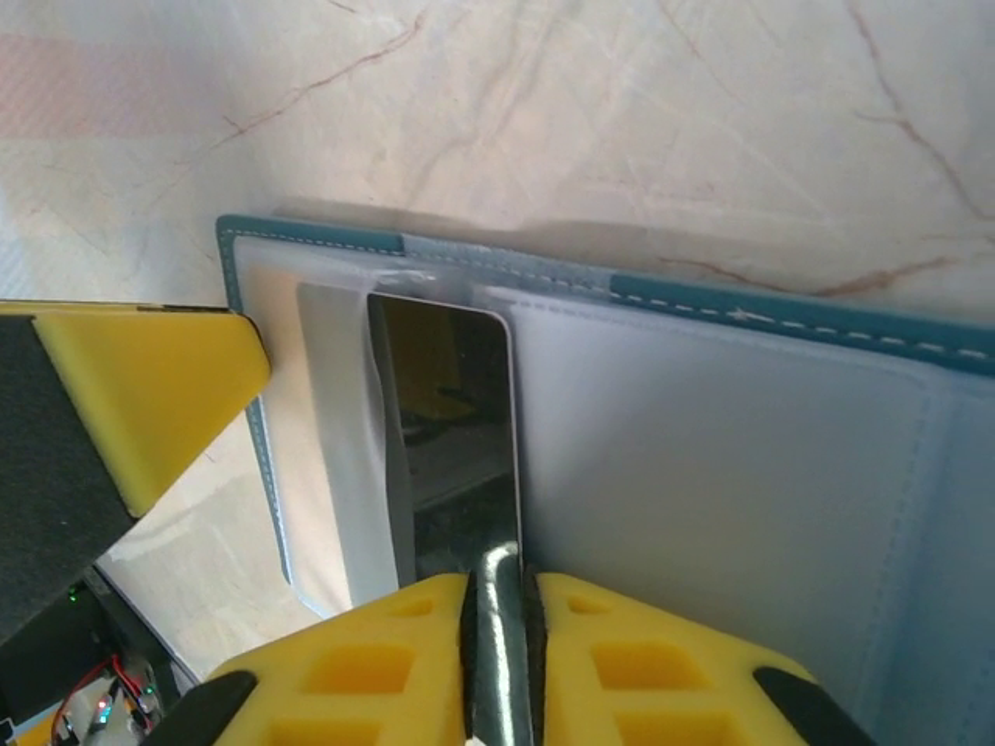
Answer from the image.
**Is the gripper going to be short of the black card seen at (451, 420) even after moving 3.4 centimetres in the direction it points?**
No.

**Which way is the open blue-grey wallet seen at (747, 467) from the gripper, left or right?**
right

